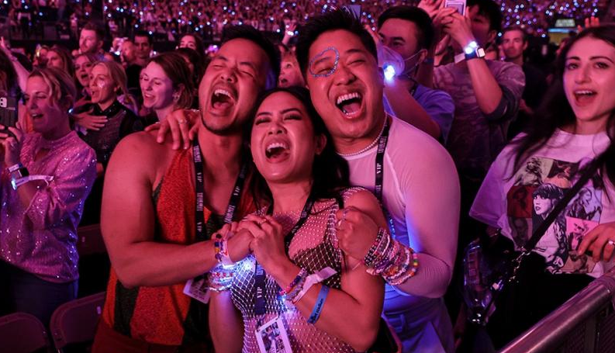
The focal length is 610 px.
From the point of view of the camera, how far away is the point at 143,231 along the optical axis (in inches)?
73.1

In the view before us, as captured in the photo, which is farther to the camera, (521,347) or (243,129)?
(243,129)

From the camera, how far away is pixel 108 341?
6.57 feet

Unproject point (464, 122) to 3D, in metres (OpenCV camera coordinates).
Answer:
(0.86, -0.29, 3.35)

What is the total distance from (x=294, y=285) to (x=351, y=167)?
1.67 feet

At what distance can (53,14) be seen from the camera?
16.1 m

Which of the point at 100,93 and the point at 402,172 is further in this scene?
the point at 100,93

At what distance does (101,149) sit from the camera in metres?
4.29

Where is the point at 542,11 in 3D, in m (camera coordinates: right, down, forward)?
(9.53, -6.70, 24.91)

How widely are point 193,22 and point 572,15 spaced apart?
14886 mm

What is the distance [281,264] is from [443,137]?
158 centimetres

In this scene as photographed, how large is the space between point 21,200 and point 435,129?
1822 millimetres

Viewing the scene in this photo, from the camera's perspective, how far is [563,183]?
205 centimetres

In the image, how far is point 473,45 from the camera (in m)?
2.92

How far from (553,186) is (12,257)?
2298 mm

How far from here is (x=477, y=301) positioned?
211 cm

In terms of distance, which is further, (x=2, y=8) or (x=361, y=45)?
(x=2, y=8)

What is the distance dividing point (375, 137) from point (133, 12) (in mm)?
22122

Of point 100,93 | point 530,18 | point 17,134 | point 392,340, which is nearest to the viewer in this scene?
point 392,340

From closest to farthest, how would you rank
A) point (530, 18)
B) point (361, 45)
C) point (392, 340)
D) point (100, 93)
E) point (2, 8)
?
point (392, 340), point (361, 45), point (100, 93), point (2, 8), point (530, 18)

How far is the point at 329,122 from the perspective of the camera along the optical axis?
1.84 metres

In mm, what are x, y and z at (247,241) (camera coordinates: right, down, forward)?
(-154, 166, 1551)

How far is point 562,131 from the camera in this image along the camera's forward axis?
7.26 feet
